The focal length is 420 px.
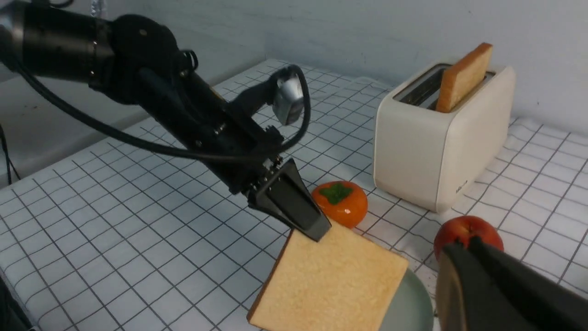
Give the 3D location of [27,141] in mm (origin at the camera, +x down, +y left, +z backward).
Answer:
(-75, 656, -997)

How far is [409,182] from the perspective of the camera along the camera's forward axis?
0.605 m

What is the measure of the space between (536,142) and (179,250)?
641 millimetres

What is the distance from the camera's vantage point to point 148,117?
1.067 meters

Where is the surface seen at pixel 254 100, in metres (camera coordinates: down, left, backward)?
(-0.071, 0.047, -0.407)

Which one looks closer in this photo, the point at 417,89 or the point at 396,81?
the point at 417,89

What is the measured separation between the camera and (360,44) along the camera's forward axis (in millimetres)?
1026

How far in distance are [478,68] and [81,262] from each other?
64.0 centimetres

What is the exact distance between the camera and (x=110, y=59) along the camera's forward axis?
1.195ft

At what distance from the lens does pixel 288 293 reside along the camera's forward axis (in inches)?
15.16

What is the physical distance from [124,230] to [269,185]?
42.8 cm

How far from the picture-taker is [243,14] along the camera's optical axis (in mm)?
1312

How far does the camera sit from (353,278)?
0.397 meters

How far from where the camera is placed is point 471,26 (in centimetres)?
80.3

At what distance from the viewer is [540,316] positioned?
0.079 m

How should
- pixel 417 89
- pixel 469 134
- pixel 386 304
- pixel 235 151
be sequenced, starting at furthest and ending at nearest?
pixel 417 89 > pixel 469 134 > pixel 386 304 > pixel 235 151

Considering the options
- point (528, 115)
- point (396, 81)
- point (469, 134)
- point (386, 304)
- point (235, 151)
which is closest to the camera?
point (235, 151)

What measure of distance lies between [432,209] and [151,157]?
1.907ft

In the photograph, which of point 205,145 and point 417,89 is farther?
point 417,89

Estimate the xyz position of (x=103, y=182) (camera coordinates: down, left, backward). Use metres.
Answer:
(0.019, 0.391, -0.823)

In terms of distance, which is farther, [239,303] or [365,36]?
[365,36]

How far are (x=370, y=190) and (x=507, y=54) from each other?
1.231 ft

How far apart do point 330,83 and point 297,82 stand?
0.672 meters
